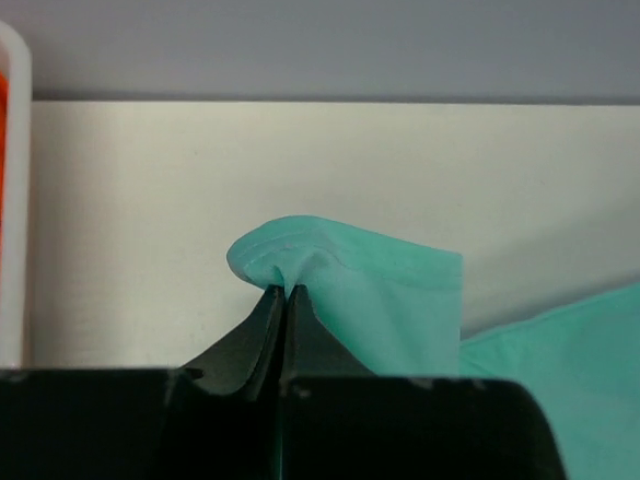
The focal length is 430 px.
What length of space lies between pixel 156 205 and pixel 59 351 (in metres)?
0.145

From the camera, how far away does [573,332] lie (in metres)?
0.404

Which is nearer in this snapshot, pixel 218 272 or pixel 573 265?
pixel 218 272

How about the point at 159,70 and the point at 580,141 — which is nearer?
the point at 159,70

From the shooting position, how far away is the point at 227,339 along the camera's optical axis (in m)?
0.094

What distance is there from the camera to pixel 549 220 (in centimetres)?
44.4

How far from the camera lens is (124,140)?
1.295 ft

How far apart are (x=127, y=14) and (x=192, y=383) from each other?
357 millimetres

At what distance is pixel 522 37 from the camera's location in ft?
1.270

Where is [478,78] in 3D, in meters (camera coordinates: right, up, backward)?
(0.162, 0.166, -0.445)

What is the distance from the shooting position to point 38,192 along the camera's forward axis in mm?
368

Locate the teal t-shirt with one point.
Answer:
(374,288)

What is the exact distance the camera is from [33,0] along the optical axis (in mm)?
293

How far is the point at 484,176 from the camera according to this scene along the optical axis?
1.460ft

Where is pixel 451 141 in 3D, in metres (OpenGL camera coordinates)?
(0.136, 0.102, -0.450)

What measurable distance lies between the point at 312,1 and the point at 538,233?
12.08 inches

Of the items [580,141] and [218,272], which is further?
[580,141]

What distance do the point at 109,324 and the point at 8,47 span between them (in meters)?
0.216
